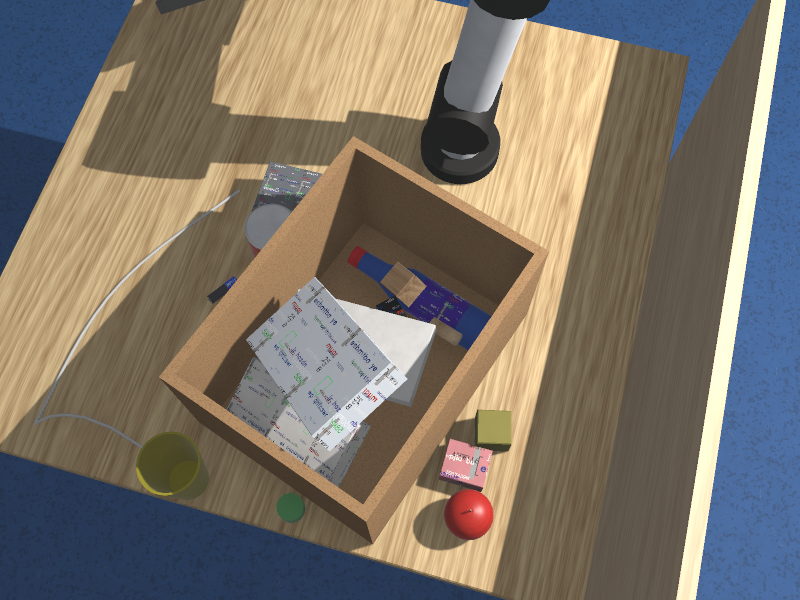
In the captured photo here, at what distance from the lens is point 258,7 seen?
1.53m

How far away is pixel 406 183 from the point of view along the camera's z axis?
1.16 m

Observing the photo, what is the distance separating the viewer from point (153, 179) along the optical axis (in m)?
1.40

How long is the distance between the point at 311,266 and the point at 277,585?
1050 mm

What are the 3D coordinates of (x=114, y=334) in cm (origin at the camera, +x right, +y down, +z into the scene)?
(-42.0, 5.1, 130.7)

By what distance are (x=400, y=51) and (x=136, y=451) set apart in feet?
2.53

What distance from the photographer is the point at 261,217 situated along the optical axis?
1254 mm

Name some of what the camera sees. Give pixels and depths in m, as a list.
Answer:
- block (493, 430): 1.203 m
- cylinder (290, 508): 1.189 m

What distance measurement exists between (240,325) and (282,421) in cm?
13.7

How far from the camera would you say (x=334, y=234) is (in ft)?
4.21

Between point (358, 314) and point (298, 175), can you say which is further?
point (298, 175)

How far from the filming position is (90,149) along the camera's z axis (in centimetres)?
142.5

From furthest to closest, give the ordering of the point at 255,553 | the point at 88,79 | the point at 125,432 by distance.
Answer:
the point at 88,79
the point at 255,553
the point at 125,432

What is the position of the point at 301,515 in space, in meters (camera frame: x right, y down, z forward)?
(-0.132, 0.289, 1.193)

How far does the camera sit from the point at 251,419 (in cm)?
117.9

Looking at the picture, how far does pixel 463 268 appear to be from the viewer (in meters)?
1.28

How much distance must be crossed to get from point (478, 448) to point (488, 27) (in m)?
0.55

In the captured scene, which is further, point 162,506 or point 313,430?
point 162,506
